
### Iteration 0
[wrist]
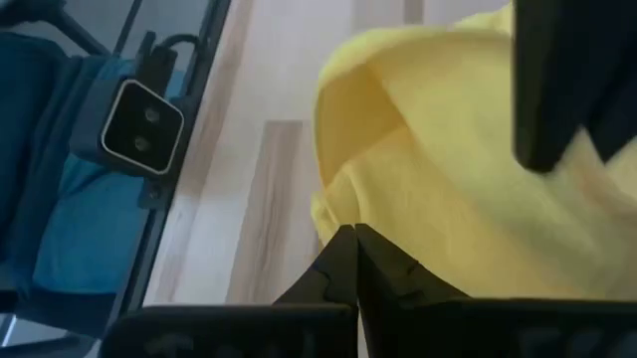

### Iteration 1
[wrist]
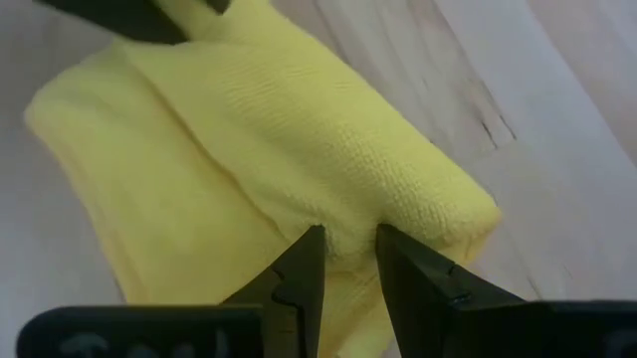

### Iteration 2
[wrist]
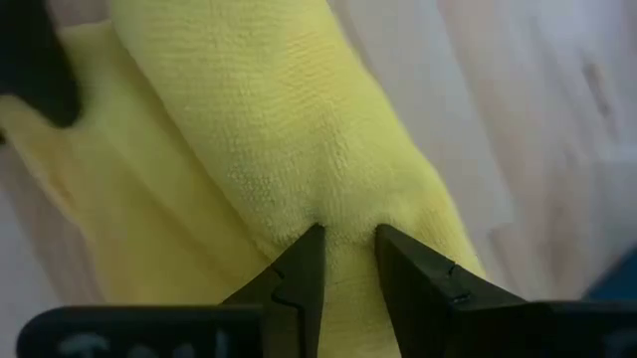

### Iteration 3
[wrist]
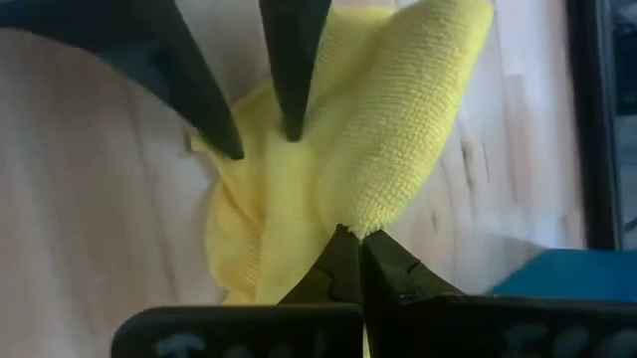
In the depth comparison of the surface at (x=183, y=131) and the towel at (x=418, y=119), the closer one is the towel at (x=418, y=119).
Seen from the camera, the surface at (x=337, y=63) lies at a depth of 11.8 cm.
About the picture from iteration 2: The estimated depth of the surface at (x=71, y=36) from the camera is 10.8 cm.
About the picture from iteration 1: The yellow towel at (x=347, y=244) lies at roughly 10.7 cm from the camera.
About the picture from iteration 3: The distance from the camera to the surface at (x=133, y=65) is 8.3 cm.
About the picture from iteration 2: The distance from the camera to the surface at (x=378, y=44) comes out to 13.4 cm.
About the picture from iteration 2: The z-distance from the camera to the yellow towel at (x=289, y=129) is 11.6 cm.
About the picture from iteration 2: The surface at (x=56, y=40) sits 9.9 cm from the camera.
